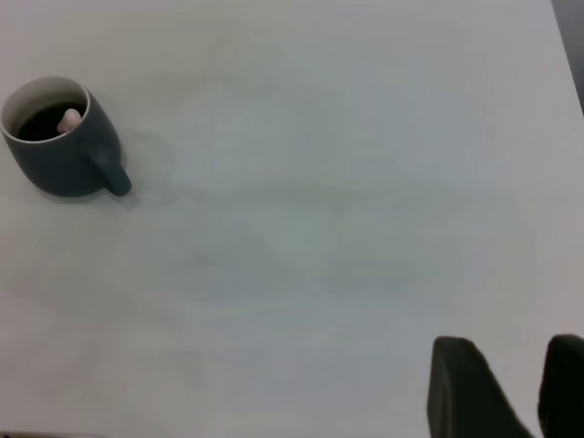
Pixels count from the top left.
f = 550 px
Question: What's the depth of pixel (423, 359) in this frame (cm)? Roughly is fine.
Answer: ~48 centimetres

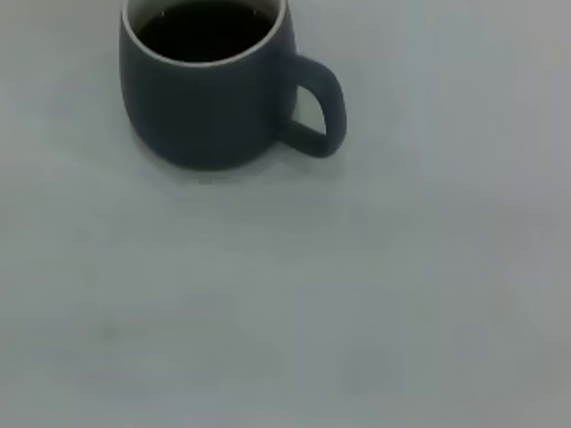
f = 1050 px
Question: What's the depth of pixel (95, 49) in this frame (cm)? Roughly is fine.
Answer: ~62 centimetres

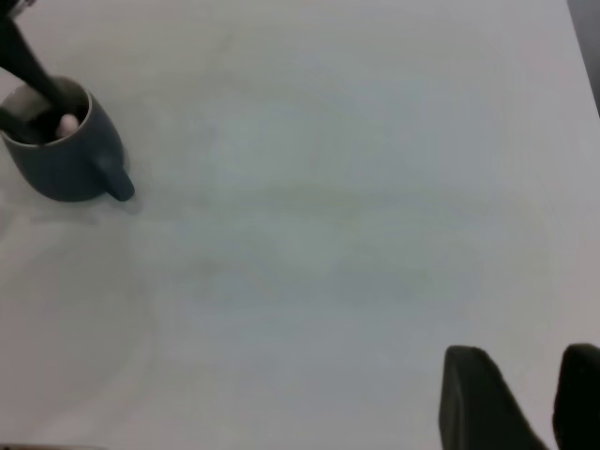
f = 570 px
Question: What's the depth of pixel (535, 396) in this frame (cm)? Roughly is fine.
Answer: ~47 centimetres

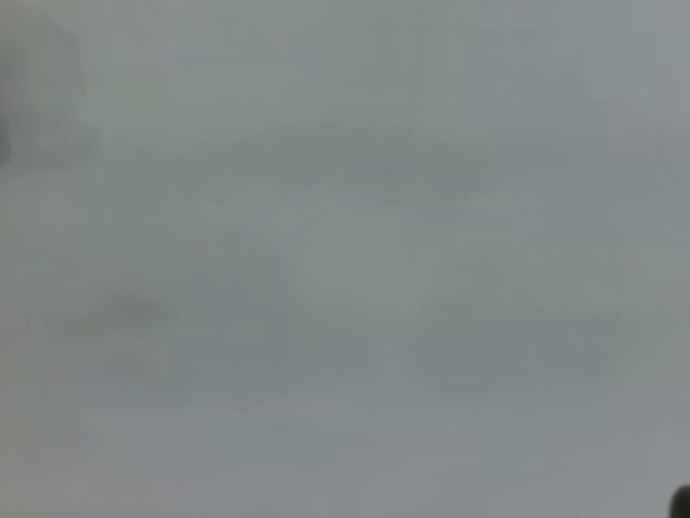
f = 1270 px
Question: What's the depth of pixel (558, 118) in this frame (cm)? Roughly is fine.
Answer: ~57 centimetres

